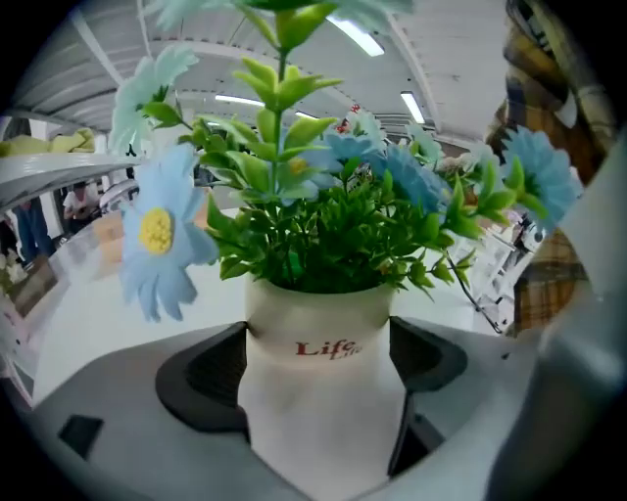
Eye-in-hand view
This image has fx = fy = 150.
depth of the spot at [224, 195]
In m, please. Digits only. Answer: 0.919
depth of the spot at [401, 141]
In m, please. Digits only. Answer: 3.155
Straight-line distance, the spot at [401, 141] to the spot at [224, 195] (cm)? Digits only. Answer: 449.7
